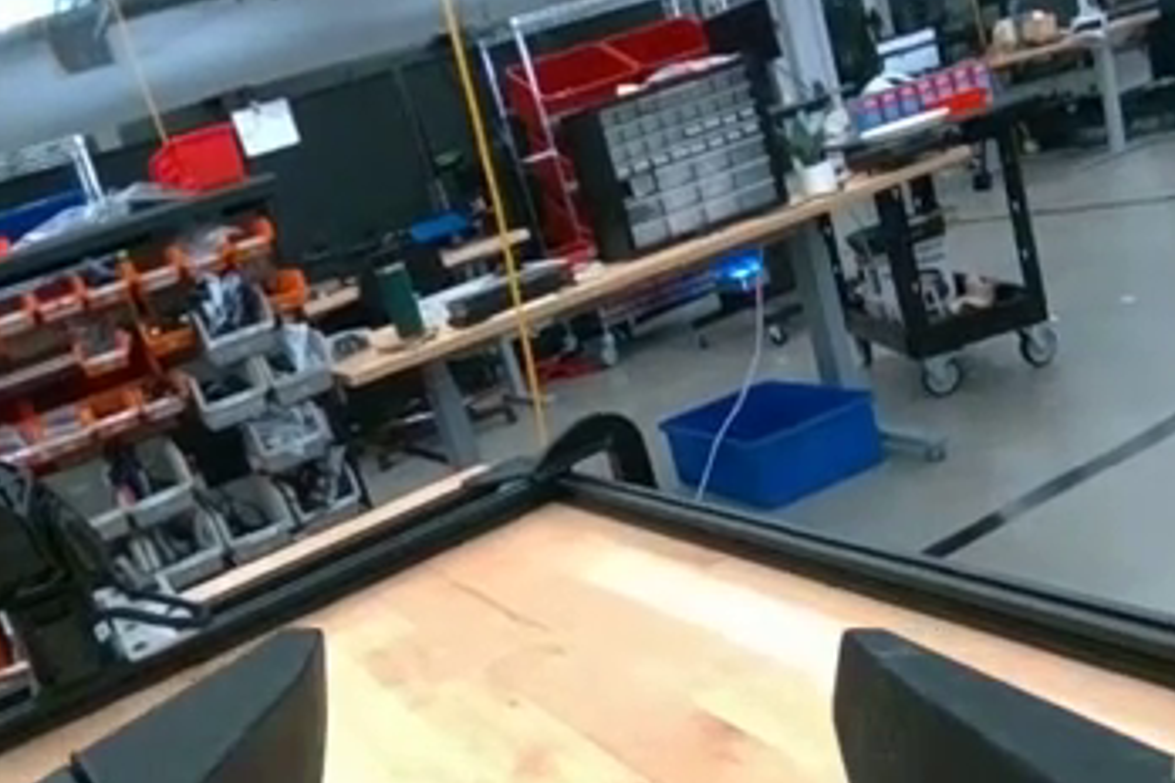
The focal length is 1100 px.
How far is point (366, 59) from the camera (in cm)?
463.1
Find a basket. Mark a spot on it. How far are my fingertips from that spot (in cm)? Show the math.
Where the fingertips would meet: pixel (577, 671), depth ≈ 10.9 cm
Basket: pixel (798, 443), depth ≈ 286.5 cm
Ahead = object depth - fingertip depth = 286.5 - 10.9 = 275.6 cm
Right of the fingertips ≈ 84.7 cm
Down from the fingertips ≈ -12.7 cm
Distance = √(ahead² + right² + down²) = √(275.6² + 84.7² + (-12.7)²) = 288.6 cm
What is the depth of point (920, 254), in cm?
343.1
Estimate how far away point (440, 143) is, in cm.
465.0
